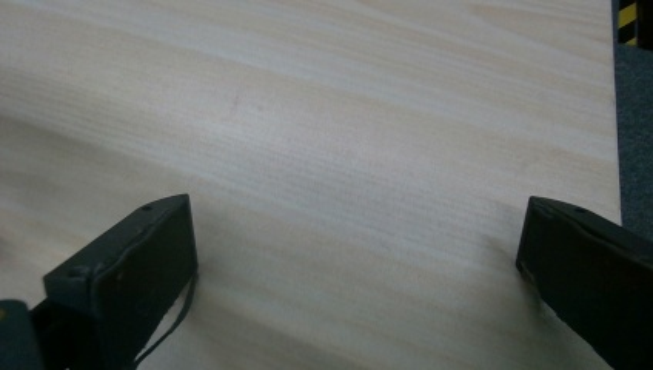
distance camera point 148,116
=> approximately 12.3 cm
What distance is there between point 148,116 and point 241,184?
=> approximately 4.6 cm
How far from the camera would you say point 71,125 is?
=> approximately 12.1 cm
Guess how far point 241,184 is from the lens.
=> approximately 11.1 cm
Say the depth of point 553,62.
=> approximately 13.4 cm
Can you tell how far point 57,84 is from the camera?
=> approximately 12.9 cm
At what distance from the camera does point 516,23 appear?
=> approximately 14.3 cm
Give the depth of point 533,76 relative to the camera.
=> approximately 13.1 cm
